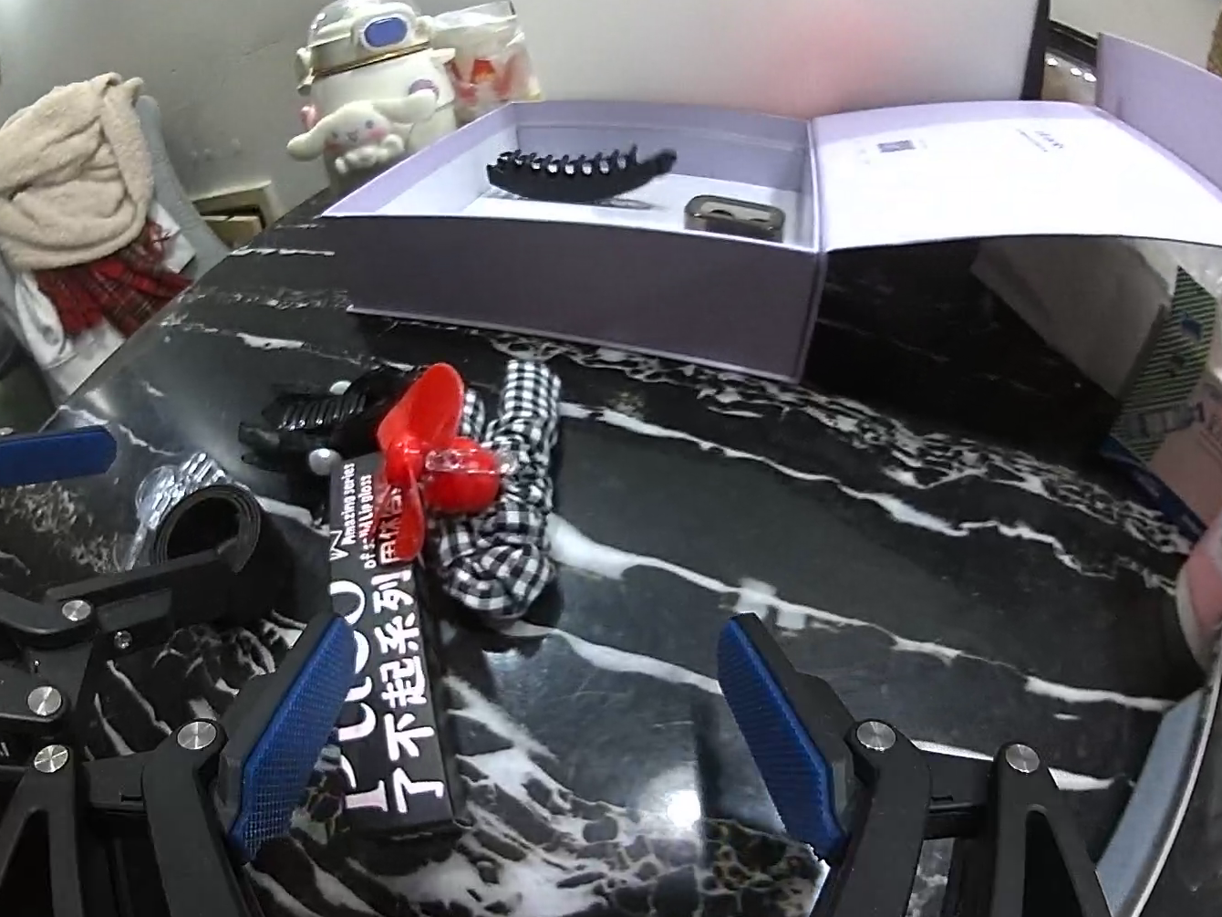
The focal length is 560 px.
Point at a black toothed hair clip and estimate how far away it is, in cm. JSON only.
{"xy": [525, 173], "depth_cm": 32.8}
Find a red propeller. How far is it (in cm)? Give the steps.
Pixel: (439, 470)
Opposite edges: (386, 414), (455, 513)
Size in pixels = √((455 − 386)² + (513 − 414)²) = 121 px
Actual size ≈ 3.1 cm
Distance from the camera = focal length × actual size ÷ size in pixels = 560 × 3.1 ÷ 121 = 14.3 cm
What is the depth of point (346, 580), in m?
0.146
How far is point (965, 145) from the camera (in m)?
0.173
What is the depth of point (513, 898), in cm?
10.2
